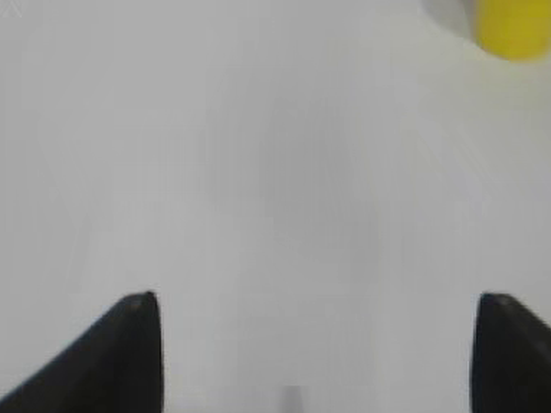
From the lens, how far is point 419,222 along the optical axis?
35.3cm

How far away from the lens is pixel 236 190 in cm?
37.3

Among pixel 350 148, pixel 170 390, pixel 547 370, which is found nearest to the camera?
pixel 547 370

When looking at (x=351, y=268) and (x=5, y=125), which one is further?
(x=5, y=125)

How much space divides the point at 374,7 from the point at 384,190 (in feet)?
0.524

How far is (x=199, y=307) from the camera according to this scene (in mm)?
332

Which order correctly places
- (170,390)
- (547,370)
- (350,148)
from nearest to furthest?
1. (547,370)
2. (170,390)
3. (350,148)

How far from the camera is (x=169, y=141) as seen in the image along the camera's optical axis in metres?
0.399

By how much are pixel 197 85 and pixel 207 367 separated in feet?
0.602

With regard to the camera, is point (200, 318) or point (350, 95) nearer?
point (200, 318)

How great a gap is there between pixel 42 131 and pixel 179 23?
11.9cm

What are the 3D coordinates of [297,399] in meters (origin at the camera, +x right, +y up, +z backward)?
(0.009, -0.080, -0.301)

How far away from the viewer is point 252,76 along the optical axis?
428 millimetres

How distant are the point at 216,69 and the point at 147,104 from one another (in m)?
0.049

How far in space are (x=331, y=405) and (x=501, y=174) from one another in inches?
6.03

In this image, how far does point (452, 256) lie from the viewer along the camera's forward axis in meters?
0.339

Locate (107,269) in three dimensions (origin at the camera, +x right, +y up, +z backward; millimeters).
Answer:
(-81, -30, -348)

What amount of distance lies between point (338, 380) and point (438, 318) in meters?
0.053

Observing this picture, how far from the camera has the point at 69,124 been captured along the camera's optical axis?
0.413 m

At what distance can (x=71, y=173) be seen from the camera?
0.389 m

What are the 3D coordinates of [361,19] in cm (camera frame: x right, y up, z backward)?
(5.7, 12.3, -45.8)

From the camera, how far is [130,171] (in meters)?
0.387

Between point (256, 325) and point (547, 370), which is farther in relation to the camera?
point (256, 325)
